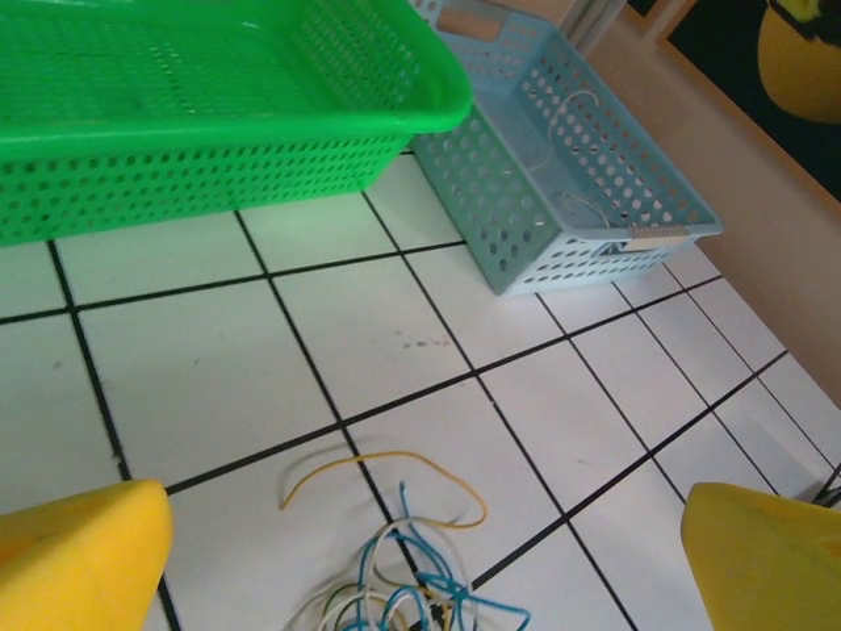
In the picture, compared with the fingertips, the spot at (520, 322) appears higher.
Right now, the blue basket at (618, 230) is 29.7 centimetres from the gripper tips.
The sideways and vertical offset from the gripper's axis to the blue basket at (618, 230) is 13.0 centimetres to the right and 2.8 centimetres down.
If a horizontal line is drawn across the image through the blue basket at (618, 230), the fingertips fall below it.
